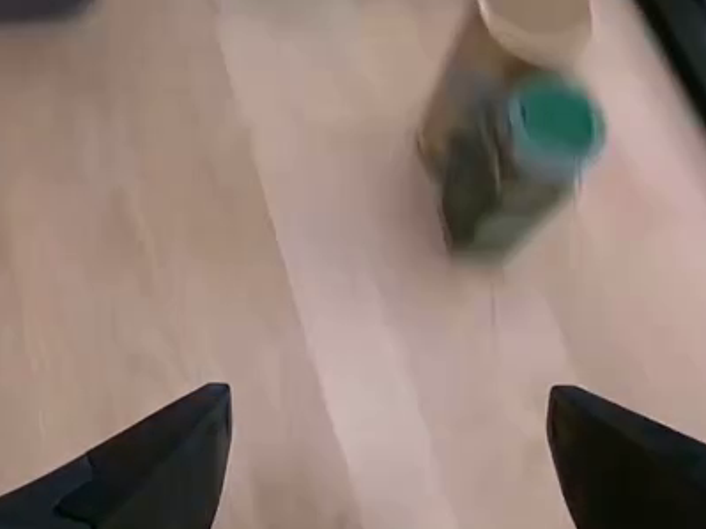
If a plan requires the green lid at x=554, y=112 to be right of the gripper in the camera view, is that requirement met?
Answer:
yes
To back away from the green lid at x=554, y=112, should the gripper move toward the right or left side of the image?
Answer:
left
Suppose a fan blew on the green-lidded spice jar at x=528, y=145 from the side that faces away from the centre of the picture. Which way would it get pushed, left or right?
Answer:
left
